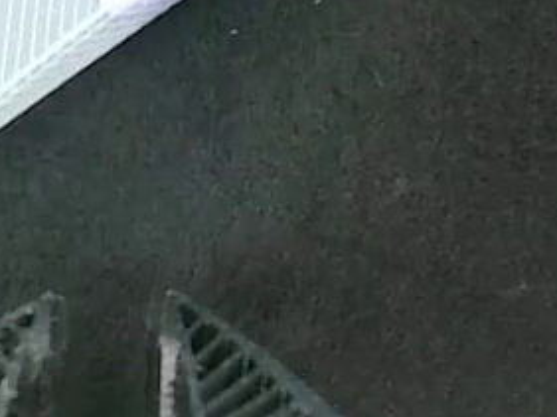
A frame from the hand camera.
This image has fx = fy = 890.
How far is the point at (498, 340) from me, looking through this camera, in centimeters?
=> 16.4 centimetres
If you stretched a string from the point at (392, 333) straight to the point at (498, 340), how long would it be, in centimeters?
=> 1.8 centimetres
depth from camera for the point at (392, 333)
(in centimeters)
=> 16.2 centimetres
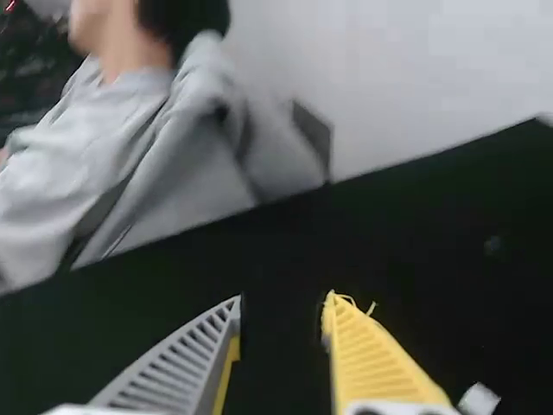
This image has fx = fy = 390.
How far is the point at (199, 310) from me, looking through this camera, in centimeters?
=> 39.1 centimetres
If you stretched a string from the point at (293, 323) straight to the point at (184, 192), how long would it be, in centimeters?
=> 21.8 centimetres
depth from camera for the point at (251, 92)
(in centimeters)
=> 49.1 centimetres
